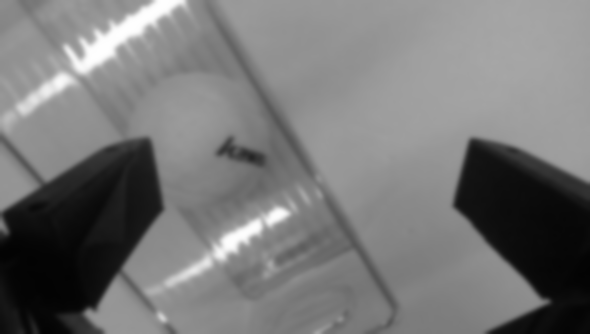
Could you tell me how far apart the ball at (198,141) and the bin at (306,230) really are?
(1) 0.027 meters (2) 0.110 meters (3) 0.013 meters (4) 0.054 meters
(2) 0.110 meters
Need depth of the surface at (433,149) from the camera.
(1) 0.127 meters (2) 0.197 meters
(2) 0.197 meters
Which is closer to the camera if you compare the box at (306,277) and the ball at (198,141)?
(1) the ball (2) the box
(1) the ball
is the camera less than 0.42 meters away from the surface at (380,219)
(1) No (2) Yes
(2) Yes
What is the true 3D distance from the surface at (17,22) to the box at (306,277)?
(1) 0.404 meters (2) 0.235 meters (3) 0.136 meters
(2) 0.235 meters
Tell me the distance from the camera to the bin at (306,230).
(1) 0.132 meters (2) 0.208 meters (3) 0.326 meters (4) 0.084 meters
(2) 0.208 meters
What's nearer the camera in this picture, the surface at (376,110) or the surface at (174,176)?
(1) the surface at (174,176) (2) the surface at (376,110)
(1) the surface at (174,176)
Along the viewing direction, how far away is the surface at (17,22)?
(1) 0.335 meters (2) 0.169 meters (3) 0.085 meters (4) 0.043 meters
(2) 0.169 meters
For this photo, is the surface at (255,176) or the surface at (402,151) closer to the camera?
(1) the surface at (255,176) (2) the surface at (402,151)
(1) the surface at (255,176)
